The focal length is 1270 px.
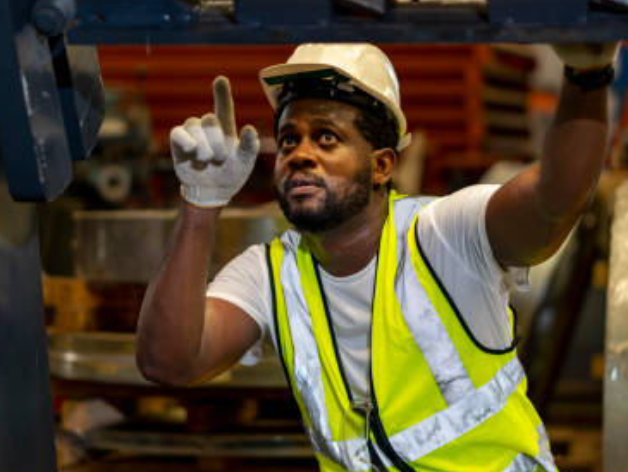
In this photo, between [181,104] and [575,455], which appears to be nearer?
[575,455]

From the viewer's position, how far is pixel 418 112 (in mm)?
8336

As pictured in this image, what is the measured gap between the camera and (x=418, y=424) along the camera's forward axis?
228cm

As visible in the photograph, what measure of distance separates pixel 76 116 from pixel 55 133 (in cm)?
10

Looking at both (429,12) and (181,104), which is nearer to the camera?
(429,12)

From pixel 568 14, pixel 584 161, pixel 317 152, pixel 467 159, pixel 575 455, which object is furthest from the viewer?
pixel 467 159

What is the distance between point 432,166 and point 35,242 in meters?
6.27

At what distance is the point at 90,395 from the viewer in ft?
13.4

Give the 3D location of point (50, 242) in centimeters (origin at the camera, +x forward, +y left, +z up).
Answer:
(417, 86, -2)

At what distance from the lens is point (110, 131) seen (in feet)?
19.6

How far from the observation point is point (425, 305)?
2.31 metres

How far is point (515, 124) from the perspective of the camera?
9101 millimetres

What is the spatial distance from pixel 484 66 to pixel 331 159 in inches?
247

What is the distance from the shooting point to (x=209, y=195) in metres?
2.22

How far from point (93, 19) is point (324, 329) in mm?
847

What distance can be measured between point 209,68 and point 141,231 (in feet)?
16.0

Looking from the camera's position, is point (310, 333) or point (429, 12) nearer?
point (429, 12)

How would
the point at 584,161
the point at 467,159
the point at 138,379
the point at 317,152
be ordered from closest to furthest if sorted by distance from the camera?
the point at 584,161, the point at 317,152, the point at 138,379, the point at 467,159

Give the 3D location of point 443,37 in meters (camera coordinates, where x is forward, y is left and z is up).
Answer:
(1.72, -0.17, 0.27)

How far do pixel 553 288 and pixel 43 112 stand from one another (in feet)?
13.9

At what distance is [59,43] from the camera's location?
1806mm

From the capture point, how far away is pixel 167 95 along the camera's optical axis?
8.77 meters

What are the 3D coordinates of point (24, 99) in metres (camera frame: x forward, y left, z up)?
(1.69, 0.39, 0.18)
